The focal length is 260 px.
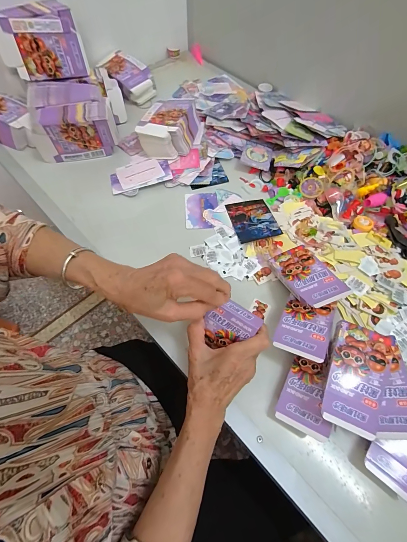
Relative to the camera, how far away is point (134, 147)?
1.926 feet

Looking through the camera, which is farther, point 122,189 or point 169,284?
point 122,189

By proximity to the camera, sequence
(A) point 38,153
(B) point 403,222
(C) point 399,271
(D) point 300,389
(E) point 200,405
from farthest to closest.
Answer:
1. (A) point 38,153
2. (B) point 403,222
3. (C) point 399,271
4. (D) point 300,389
5. (E) point 200,405

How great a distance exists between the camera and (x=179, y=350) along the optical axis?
374mm

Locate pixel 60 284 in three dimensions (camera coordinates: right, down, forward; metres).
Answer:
(-0.610, 0.059, 1.121)

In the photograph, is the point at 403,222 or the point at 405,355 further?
the point at 403,222

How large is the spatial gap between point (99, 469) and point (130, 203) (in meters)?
0.41

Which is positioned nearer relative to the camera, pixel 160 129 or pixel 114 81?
pixel 160 129

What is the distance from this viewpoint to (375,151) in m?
0.51

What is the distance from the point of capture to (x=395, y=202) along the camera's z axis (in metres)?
0.49

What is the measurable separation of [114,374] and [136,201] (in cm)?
31.4

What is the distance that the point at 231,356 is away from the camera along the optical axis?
29.3 centimetres

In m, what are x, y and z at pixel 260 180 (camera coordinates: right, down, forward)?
(0.118, -0.186, 0.538)

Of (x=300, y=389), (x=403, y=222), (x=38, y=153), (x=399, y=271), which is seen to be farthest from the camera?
(x=38, y=153)

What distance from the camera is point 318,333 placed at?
33.1 cm

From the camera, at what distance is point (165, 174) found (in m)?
0.53

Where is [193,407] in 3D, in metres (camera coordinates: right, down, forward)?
(-0.011, 0.158, 0.292)

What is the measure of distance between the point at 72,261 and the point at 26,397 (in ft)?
0.47

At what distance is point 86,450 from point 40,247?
22.1 centimetres

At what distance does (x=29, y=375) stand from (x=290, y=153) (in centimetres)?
57.6

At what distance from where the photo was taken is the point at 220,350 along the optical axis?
30.7 centimetres

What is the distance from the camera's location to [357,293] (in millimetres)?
392

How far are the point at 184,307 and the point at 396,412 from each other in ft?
0.92
